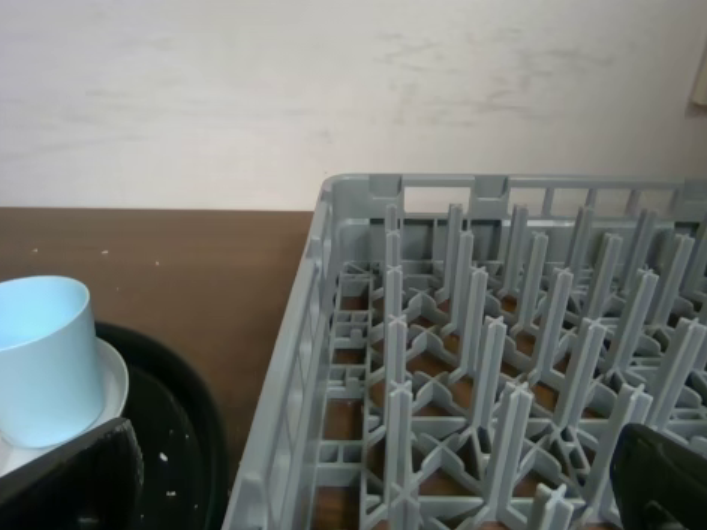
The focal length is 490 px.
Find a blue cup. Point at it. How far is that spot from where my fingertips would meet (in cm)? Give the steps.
Where the fingertips would meet: pixel (367, 446), depth ≈ 9.5 cm
Blue cup: pixel (35, 406), depth ≈ 27.0 cm
Ahead = object depth - fingertip depth = 27.0 - 9.5 = 17.5 cm
Right of the fingertips ≈ -18.7 cm
Down from the fingertips ≈ 4.3 cm
Distance = √(ahead² + right² + down²) = √(17.5² + (-18.7)² + 4.3²) = 26.0 cm
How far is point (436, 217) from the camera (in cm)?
46.8
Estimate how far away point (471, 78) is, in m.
0.547
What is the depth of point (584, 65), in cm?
53.5
